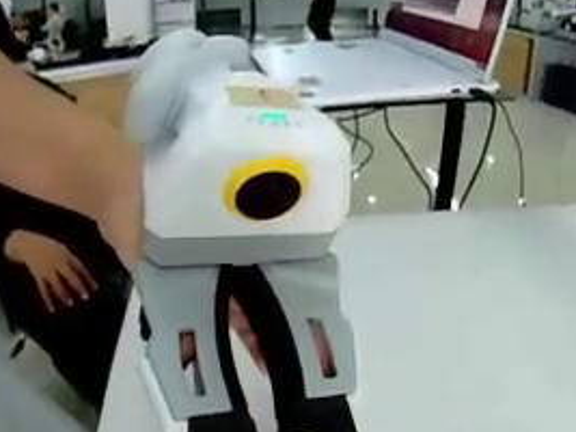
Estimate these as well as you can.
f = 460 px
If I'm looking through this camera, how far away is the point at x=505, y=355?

325 millimeters

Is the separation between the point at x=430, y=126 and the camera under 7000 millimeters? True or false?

true

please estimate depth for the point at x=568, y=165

2905 millimeters

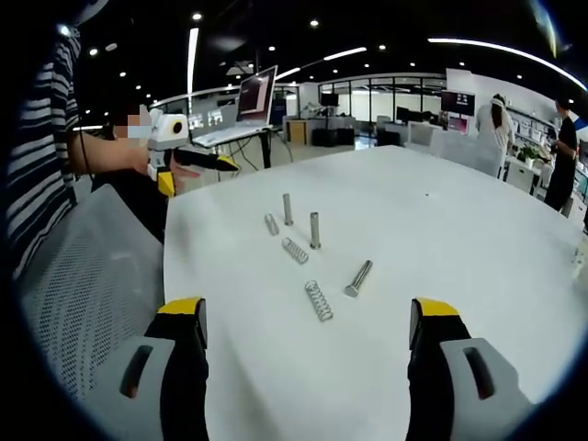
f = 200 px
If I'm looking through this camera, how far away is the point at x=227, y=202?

470 millimeters

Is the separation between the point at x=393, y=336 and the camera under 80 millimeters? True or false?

false

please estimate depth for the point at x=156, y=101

3717 millimeters

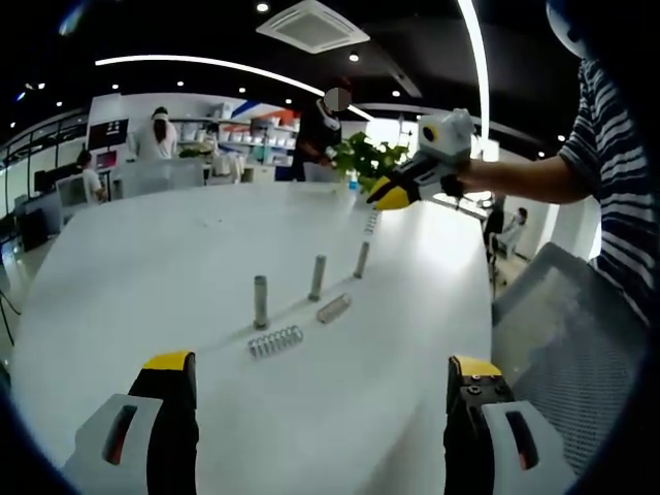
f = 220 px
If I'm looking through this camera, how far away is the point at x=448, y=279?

380 millimeters

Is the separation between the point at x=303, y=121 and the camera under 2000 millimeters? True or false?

true

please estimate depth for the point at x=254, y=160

3958 millimeters

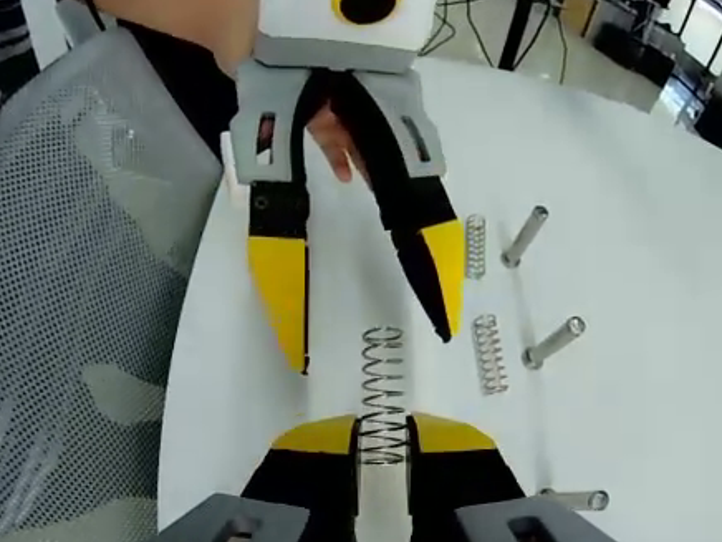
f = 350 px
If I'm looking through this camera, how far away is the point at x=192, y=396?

190 millimeters

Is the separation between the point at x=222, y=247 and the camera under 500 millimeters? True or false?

true

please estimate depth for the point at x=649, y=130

449 millimeters

